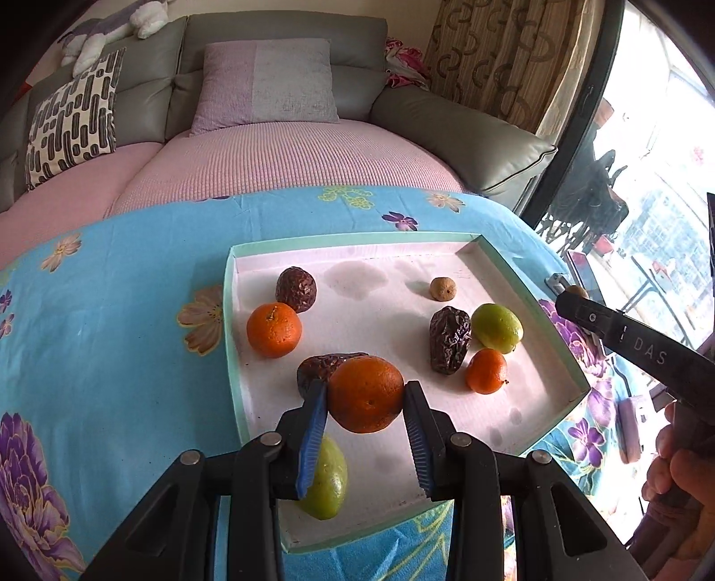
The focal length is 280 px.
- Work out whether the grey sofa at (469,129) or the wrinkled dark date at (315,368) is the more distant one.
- The grey sofa, I'd say.
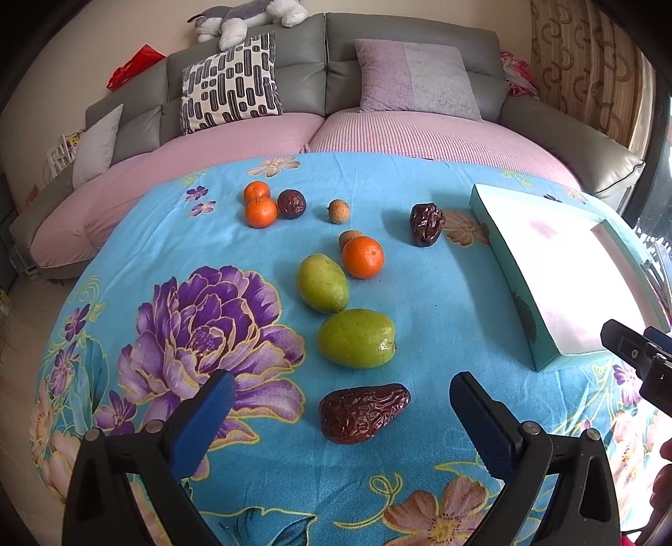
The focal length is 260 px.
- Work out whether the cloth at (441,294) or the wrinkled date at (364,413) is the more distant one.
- The cloth, I'd say.
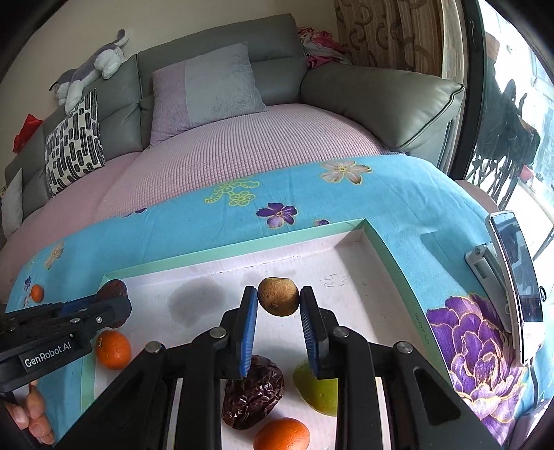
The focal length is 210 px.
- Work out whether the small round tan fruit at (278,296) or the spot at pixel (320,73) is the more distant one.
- The spot at pixel (320,73), I'd say.
